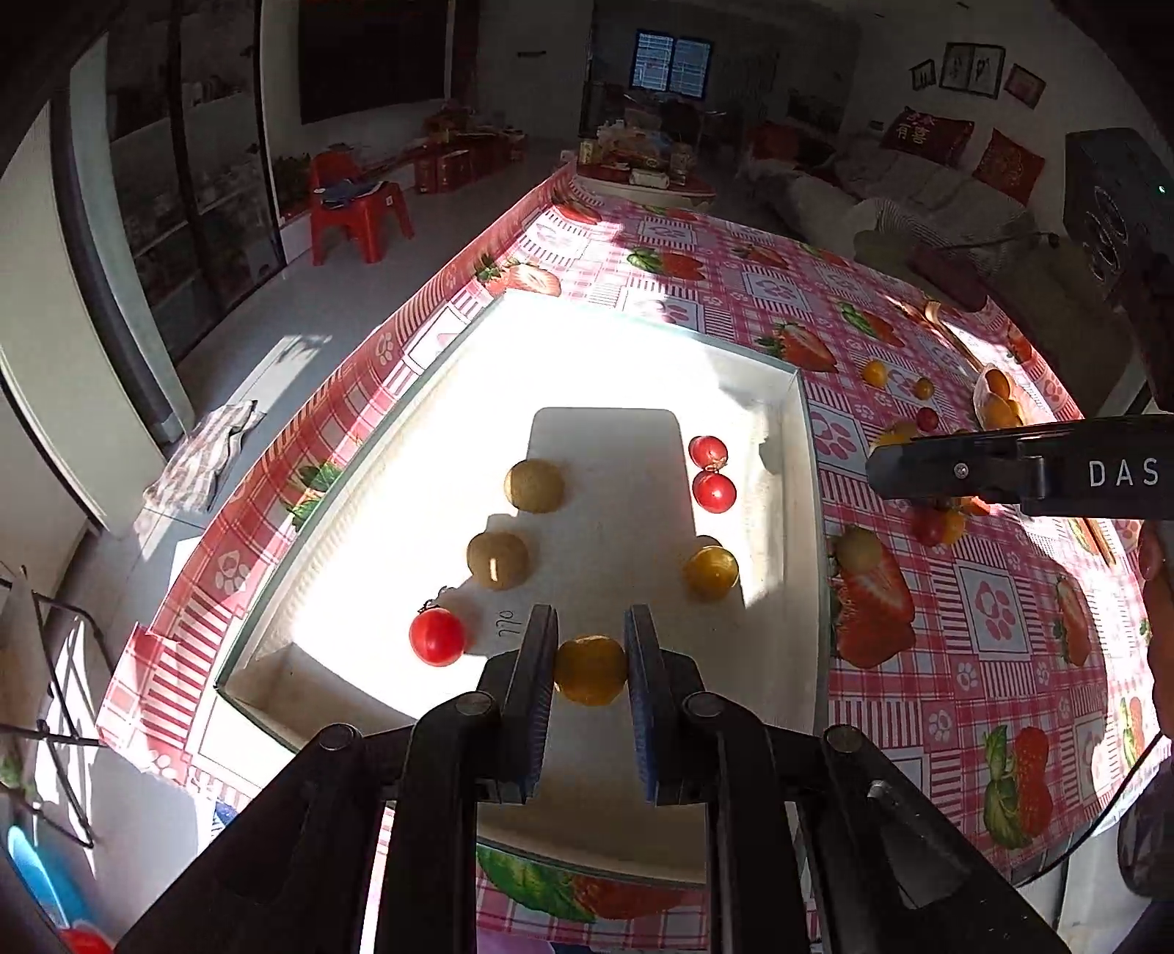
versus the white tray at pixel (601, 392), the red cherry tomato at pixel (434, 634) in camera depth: closer
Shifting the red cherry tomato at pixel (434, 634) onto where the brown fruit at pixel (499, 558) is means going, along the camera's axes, 2.0 cm right, 2.5 cm up and 2.2 cm forward.
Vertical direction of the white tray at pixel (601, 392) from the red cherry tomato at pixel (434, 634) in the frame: up
